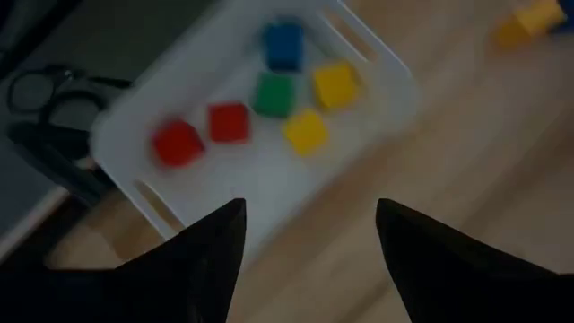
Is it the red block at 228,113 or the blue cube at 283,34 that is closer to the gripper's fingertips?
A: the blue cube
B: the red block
B
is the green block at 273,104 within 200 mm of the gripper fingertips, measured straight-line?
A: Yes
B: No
A
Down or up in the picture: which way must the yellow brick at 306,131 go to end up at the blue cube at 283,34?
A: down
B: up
B
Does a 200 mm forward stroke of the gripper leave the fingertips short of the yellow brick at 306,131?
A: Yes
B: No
B
